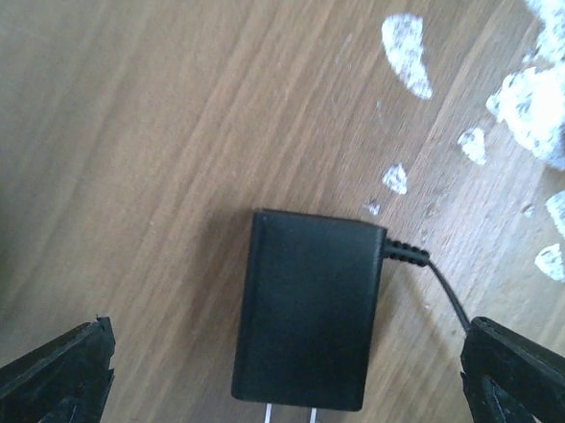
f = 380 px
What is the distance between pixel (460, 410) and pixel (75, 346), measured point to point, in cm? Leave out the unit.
11.8
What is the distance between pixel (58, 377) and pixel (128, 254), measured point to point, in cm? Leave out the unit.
4.8
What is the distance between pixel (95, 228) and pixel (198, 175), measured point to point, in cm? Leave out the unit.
3.6
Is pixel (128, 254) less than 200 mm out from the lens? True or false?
True
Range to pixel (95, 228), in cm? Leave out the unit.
11.6
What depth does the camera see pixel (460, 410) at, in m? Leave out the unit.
0.123
